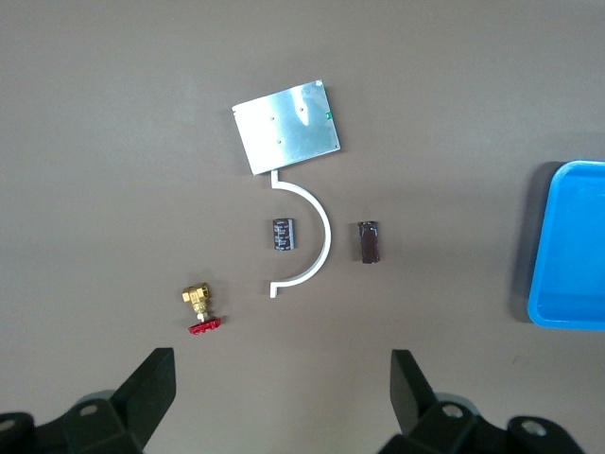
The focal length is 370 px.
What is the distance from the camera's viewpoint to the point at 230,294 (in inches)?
23.77

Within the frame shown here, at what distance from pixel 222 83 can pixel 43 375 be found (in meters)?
0.58

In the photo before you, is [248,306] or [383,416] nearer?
[248,306]

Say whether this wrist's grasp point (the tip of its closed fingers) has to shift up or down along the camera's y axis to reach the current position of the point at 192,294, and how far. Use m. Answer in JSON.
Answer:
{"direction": "down", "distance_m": 0.039}

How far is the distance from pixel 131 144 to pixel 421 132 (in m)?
0.44

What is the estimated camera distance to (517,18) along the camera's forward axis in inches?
20.49

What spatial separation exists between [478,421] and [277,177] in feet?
1.54

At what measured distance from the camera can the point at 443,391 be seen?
637 millimetres

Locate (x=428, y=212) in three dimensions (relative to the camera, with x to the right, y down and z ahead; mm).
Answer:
(194, -29, 575)

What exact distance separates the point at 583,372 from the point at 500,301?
20.5 cm

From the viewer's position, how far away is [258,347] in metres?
0.62

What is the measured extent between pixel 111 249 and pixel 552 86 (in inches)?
28.50

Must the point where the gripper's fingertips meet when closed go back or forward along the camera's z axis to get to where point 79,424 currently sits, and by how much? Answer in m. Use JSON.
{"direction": "back", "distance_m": 0.066}

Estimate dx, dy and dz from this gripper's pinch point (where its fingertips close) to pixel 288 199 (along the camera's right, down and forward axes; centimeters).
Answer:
(-1.6, -11.2, 40.9)

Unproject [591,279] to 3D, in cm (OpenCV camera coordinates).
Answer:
(46.7, 7.9, 59.3)

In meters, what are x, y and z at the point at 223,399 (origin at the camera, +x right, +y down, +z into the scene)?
(-0.144, 0.297, 0.642)

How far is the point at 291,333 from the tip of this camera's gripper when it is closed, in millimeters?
466

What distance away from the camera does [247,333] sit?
0.62 meters

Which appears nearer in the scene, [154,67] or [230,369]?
[154,67]

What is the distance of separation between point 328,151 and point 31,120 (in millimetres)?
451

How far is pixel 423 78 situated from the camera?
53.6 centimetres

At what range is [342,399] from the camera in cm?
64.1

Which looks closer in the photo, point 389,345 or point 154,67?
point 154,67

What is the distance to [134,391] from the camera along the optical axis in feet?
0.38

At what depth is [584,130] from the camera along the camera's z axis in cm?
55.0
